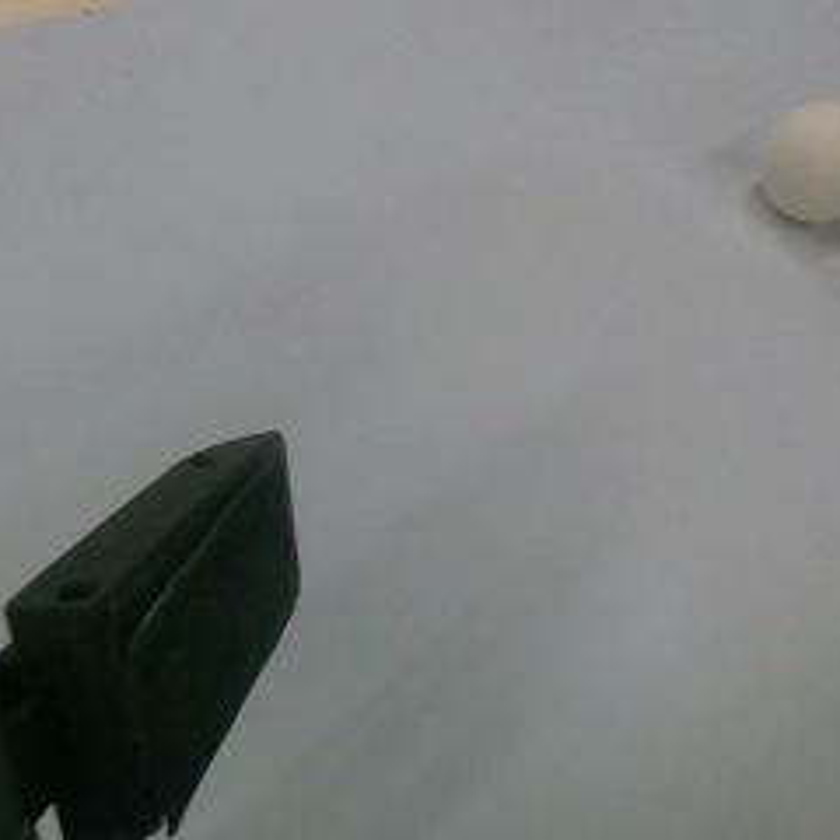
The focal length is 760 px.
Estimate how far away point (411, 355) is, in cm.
20.3
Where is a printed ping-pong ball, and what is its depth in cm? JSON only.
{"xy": [824, 148], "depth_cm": 24.2}
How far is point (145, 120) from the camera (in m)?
0.23
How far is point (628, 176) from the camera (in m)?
0.27
